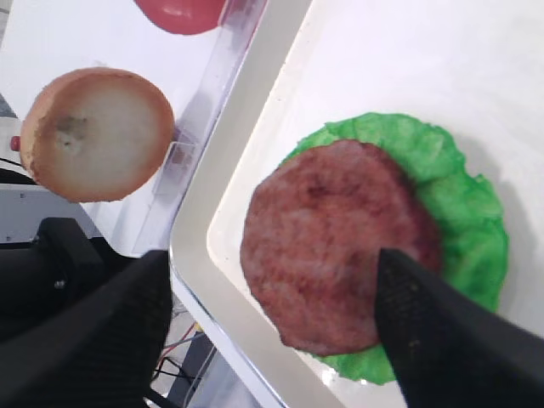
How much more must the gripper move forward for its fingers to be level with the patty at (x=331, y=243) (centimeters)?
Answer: 4.4 centimetres.
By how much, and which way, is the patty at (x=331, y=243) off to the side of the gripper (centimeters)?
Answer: 2.4 centimetres to the right.
